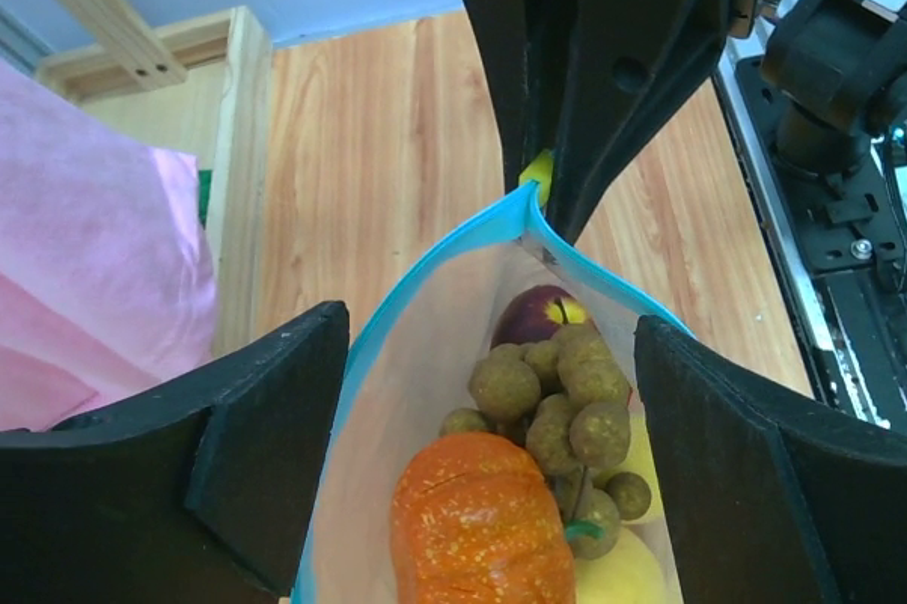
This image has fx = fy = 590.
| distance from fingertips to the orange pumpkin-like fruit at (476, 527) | 7 centimeters |
